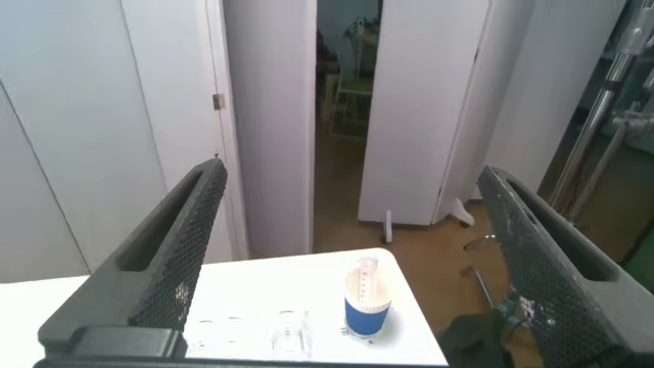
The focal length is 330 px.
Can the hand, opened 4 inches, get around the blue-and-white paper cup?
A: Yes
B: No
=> A
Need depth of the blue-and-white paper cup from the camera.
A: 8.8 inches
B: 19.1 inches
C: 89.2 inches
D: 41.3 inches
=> B
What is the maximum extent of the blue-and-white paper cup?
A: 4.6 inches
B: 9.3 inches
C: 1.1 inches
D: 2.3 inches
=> A
